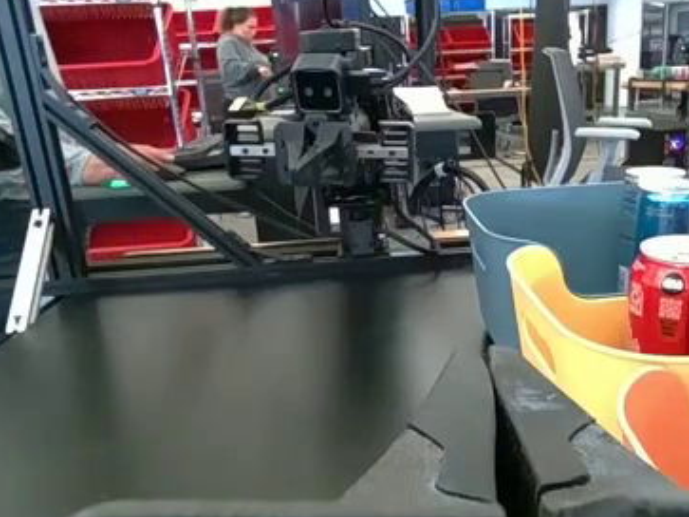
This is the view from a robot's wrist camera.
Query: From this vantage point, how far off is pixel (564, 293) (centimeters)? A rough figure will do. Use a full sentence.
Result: Relative to the camera, pixel (564, 293) sits at a depth of 42 centimeters.
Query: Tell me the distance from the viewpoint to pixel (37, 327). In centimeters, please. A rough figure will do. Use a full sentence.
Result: Pixel (37, 327) lies at roughly 70 centimeters from the camera.
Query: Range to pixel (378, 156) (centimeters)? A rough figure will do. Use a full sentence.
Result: The distance from the camera to pixel (378, 156) is 60 centimeters.
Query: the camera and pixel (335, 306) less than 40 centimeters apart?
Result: No.
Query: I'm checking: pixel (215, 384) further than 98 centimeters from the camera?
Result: No.
